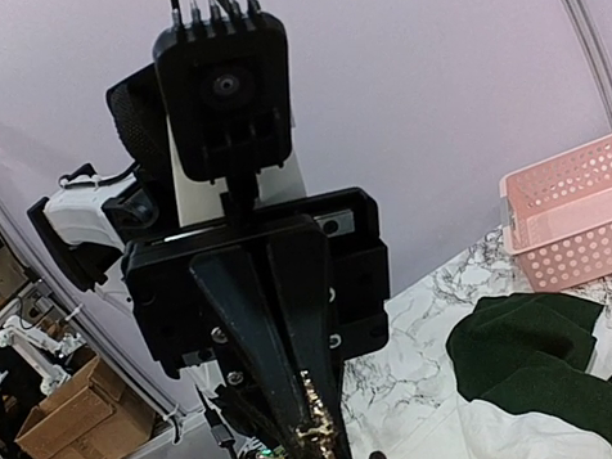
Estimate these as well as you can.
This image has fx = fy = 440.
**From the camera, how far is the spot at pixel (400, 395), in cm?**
approximately 50.3 cm

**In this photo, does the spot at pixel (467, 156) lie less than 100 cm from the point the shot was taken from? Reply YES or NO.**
YES

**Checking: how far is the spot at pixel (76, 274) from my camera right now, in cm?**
approximately 44.3 cm

